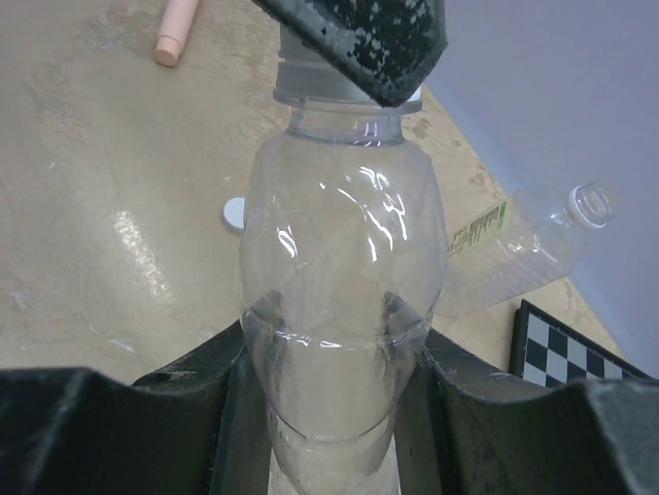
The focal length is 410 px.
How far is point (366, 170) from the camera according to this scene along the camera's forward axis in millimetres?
77

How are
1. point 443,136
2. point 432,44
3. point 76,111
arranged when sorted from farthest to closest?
1. point 443,136
2. point 76,111
3. point 432,44

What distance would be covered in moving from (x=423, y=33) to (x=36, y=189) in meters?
0.439

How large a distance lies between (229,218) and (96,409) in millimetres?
416

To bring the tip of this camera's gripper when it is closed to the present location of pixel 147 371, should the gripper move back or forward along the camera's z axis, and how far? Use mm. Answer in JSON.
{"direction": "forward", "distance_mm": 209}

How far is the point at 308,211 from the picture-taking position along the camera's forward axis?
75 mm

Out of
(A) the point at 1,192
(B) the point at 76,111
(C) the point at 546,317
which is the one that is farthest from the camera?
(C) the point at 546,317

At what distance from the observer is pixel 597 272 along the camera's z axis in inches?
25.19

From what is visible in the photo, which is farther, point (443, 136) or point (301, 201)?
point (443, 136)

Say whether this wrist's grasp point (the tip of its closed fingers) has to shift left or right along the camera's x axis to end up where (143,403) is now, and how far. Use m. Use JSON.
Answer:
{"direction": "left", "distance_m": 0.019}

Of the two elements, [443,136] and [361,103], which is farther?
[443,136]

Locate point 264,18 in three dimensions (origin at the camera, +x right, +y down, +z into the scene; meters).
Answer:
(-0.109, -0.347, 0.593)

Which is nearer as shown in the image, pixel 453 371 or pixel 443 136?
pixel 453 371

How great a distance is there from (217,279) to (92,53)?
0.304 metres

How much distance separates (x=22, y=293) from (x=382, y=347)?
0.383m

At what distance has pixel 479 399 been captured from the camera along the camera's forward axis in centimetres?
4.7

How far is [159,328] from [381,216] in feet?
1.167

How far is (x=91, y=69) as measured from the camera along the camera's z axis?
1.474ft

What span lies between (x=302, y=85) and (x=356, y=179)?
0.069 ft

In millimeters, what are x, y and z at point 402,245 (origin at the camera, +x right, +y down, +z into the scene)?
(12, -1, 78)

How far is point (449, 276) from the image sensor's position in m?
0.458

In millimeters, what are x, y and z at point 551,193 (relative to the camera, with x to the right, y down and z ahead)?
(198, -56, 372)

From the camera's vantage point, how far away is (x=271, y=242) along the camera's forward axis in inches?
3.06

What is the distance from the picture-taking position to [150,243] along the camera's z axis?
0.403 m

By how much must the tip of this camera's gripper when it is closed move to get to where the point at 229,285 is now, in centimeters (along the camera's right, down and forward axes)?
(-11.1, 1.4, 27.0)

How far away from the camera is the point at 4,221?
35.8 centimetres

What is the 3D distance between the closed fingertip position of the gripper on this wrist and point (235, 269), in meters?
0.299
